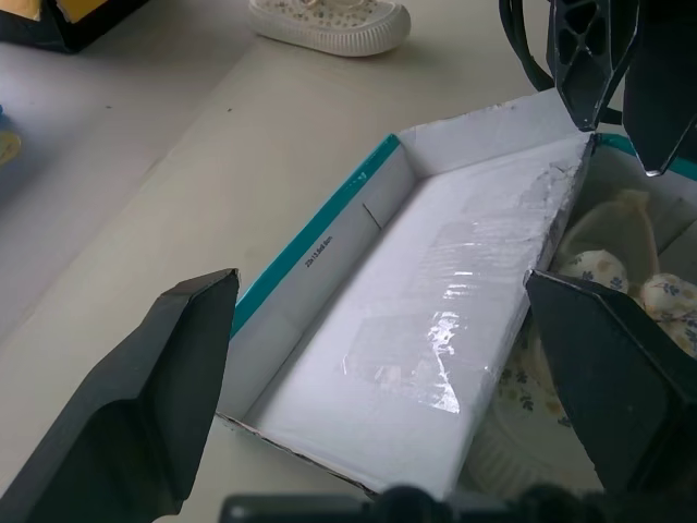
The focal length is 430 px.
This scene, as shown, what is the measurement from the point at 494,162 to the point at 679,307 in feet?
0.384

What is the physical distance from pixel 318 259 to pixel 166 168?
16.3 centimetres

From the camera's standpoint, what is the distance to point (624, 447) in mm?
69

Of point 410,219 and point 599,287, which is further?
point 410,219

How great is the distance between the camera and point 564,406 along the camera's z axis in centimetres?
8.6

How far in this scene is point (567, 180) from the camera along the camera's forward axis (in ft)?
0.561

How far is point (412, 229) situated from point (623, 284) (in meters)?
0.106

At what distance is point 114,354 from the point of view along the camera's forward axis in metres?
0.065

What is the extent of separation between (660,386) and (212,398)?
0.076m

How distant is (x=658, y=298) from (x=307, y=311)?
14.3 centimetres

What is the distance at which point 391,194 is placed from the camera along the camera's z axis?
0.255m

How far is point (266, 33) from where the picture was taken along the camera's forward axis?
411 millimetres

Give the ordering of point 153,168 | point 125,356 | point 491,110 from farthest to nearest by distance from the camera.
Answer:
point 153,168
point 491,110
point 125,356

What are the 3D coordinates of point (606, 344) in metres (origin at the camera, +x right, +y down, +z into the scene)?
(0.045, 0.014, 0.074)

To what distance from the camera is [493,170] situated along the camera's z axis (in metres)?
0.224

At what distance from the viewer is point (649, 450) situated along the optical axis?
6.5cm

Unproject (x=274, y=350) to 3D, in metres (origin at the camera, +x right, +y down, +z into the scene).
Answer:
(-0.033, 0.040, 0.199)

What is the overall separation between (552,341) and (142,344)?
8.1 cm

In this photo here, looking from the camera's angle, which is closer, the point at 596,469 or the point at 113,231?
the point at 596,469

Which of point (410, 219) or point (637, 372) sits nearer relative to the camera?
point (637, 372)

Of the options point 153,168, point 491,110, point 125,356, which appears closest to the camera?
point 125,356

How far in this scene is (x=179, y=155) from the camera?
317 millimetres

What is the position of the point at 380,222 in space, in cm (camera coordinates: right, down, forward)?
(1.9, -2.4, 24.9)
